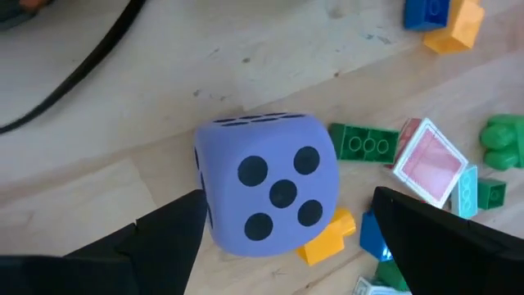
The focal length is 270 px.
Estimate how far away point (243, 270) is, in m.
0.238
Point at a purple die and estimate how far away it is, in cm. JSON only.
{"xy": [270, 184], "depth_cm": 14.5}
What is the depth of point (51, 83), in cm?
16.5
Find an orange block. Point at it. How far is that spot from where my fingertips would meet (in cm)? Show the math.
Where the fingertips would meet: pixel (288, 196), depth ≈ 11.0 cm
Orange block: pixel (328, 238), depth ≈ 22.6 cm
Forward = object depth − fingertip depth = 22.6 − 11.0 = 11.6 cm
Right of the fingertips ≈ 4.5 cm
Down from the fingertips ≈ 5.6 cm
Total distance = √(forward² + right² + down²) = √(11.6² + 4.5² + 5.6²) = 13.6 cm
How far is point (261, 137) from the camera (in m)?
0.140
